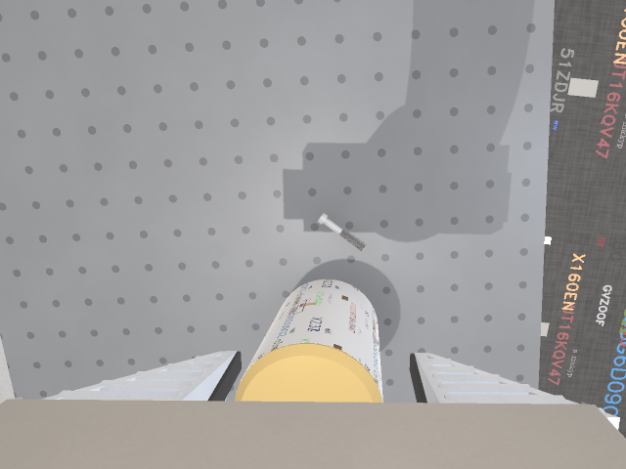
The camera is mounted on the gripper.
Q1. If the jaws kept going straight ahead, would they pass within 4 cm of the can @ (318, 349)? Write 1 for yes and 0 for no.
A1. 1

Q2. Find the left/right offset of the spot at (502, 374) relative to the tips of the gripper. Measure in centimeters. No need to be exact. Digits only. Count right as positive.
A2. 12

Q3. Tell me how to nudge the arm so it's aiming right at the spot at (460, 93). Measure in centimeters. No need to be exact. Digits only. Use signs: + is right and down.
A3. 8, -10

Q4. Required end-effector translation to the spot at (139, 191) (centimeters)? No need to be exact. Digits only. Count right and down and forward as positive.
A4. -14, -4, 17

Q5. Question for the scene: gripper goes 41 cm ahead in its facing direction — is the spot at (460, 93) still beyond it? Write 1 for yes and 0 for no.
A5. 0

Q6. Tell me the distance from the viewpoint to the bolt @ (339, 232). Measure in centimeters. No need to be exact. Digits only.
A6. 28

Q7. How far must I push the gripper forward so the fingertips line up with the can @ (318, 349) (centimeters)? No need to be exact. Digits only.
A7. 6

